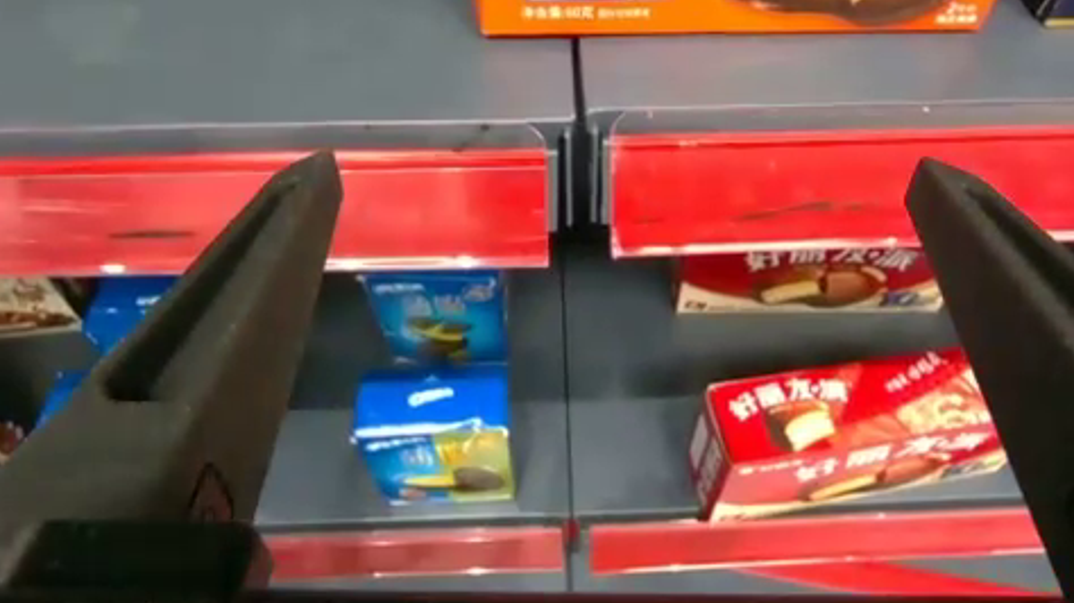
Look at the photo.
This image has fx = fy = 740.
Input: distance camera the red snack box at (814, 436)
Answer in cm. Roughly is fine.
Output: 47cm
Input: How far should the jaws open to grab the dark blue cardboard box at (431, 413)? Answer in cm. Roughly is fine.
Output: 10cm
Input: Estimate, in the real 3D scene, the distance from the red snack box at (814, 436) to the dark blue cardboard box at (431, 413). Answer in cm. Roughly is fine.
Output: 24cm
